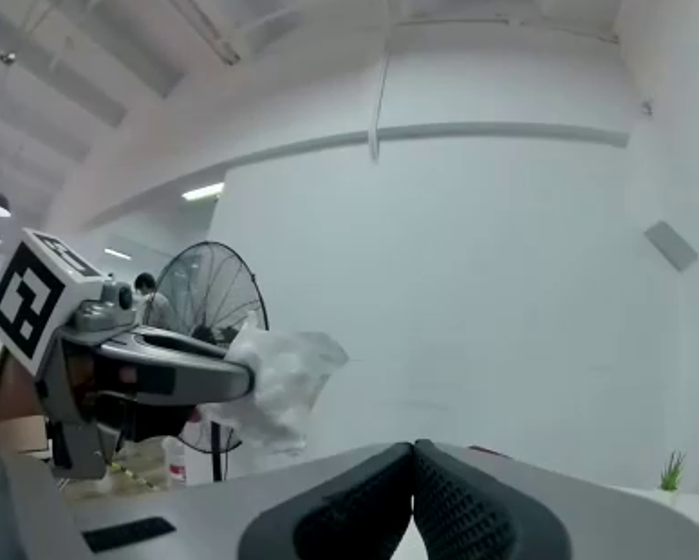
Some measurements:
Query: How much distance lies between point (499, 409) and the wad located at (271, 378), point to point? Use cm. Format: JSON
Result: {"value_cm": 106.2}
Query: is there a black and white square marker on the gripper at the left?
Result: Yes, there's a black and white marker on it.
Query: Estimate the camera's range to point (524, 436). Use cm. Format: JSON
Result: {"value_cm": 83.9}
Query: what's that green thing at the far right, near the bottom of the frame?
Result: It's a small plant with thin, spiky green leaves.
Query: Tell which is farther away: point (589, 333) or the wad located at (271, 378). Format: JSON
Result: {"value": "point (589, 333)"}
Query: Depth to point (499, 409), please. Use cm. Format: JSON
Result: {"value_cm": 91.2}
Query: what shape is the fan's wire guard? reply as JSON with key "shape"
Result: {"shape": "round"}
